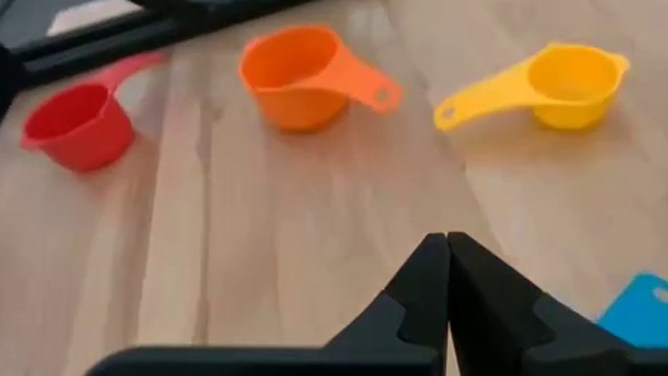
Q: Gripper stays still; the red cup at (97, 139) moves. Left or right in the image to align?
A: right
Q: If the orange cup at (307, 54) stays put, which way does the yellow cup at (563, 82) go to reach it, right or left?
A: left
Q: Looking at the picture, is the yellow cup at (563, 82) down or up from the red cup at (97, 139)? Just say which.
A: up
